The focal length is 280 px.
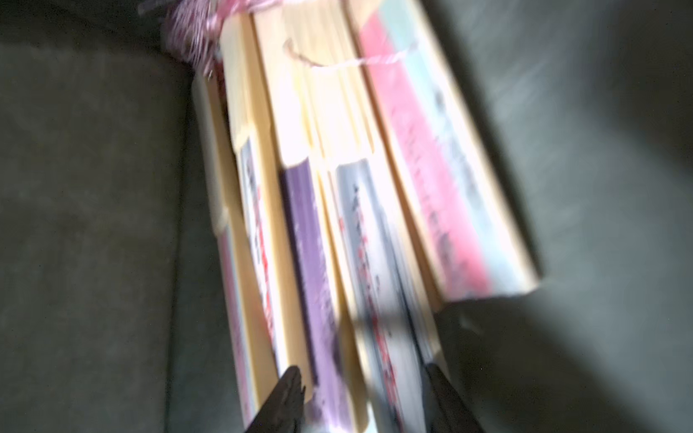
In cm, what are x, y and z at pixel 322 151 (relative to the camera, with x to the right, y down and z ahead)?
(-0.9, -2.4, 11.2)

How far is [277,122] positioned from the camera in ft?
0.405

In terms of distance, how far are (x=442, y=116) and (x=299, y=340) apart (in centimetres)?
9.3

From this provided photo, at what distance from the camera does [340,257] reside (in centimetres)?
10.9

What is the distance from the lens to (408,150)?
0.327 ft

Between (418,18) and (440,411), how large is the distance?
110 mm

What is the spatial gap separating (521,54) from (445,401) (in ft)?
0.312

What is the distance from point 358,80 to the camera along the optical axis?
0.364 feet

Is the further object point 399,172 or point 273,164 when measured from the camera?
point 273,164

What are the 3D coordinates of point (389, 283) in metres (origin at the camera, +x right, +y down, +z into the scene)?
(0.016, 0.022, 0.100)

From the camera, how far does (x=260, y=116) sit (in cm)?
12.5

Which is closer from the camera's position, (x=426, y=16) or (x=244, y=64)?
(x=426, y=16)

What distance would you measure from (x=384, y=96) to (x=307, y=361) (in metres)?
0.100

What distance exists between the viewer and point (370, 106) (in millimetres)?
108

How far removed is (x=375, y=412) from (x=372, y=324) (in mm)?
30

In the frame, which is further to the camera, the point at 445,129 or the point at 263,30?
the point at 263,30

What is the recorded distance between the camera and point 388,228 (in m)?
0.101

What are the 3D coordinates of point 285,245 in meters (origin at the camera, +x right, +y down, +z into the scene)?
(-0.025, 0.011, 0.119)

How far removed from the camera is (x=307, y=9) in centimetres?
12.3

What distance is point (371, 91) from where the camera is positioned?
0.110 meters

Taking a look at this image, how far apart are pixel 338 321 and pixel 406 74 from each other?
0.087 m
